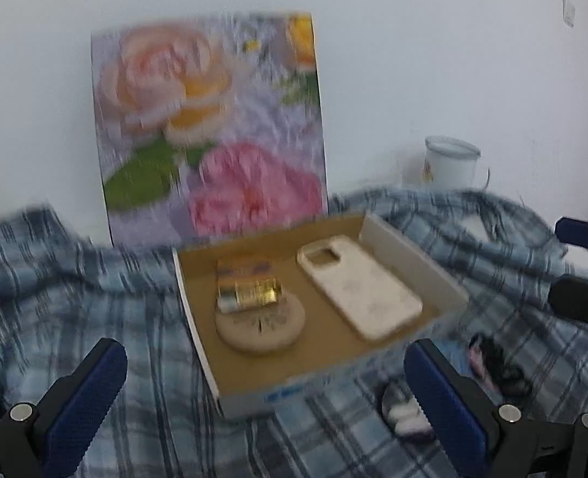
Order the surface at (525, 83) and the surface at (66, 387) by distance to the camera: which is closest? -> The surface at (66, 387).
Is the surface at (208, 168) located more distant from the camera compared to the surface at (146, 293)? Yes or no? -> Yes.
Which is at a greater distance from the camera, the surface at (59, 236) or the surface at (371, 453)? -> The surface at (59, 236).
Can you measure the surface at (116, 87) to the surface at (66, 387)? -> 39.5 centimetres.
Camera-to-surface at (116, 87) range? -> 34.6 centimetres.
The surface at (208, 168) to the surface at (525, 83), how far? -> 84.6 centimetres.
